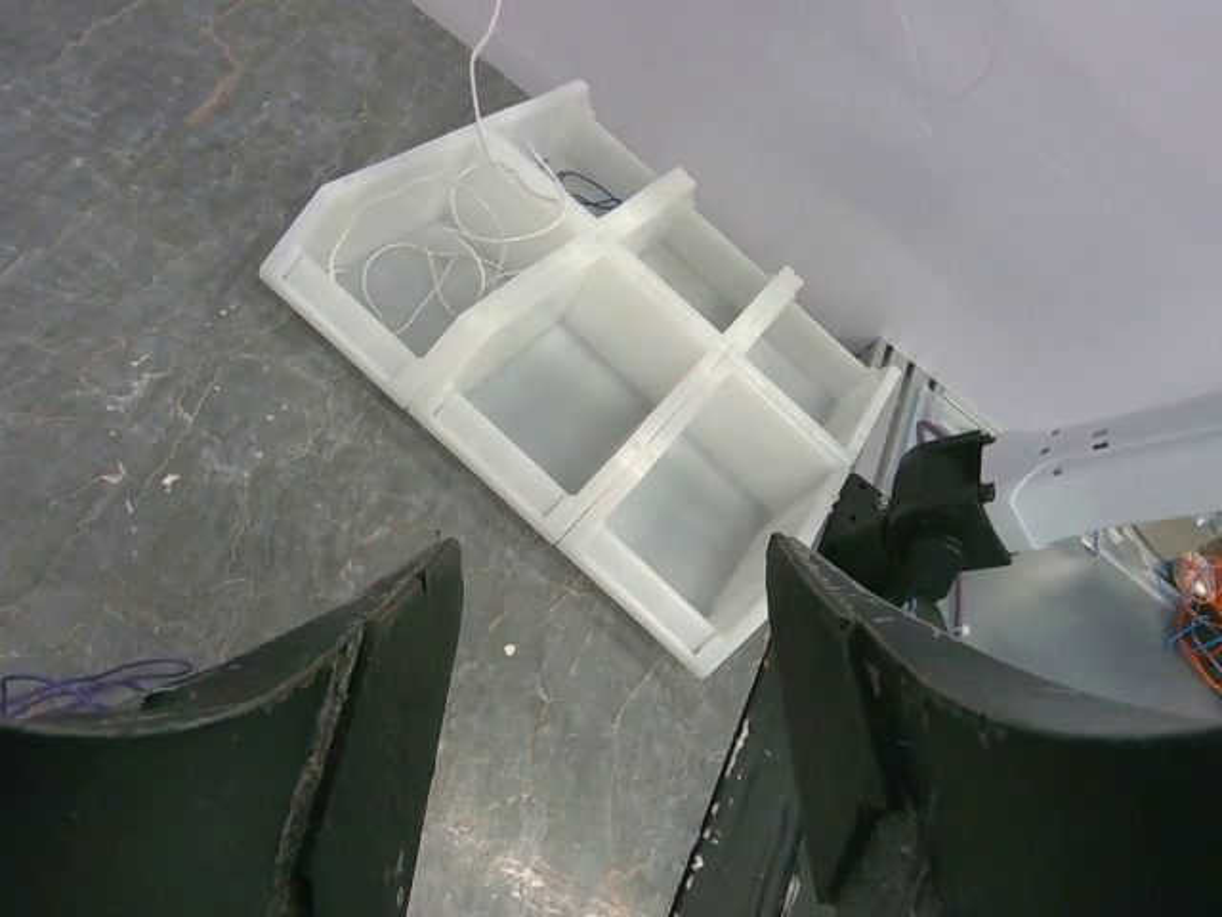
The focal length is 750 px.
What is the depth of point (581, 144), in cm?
67.0
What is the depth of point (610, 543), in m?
0.444
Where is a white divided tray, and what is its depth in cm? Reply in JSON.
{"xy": [638, 386], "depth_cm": 57.6}
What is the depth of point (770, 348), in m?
0.680
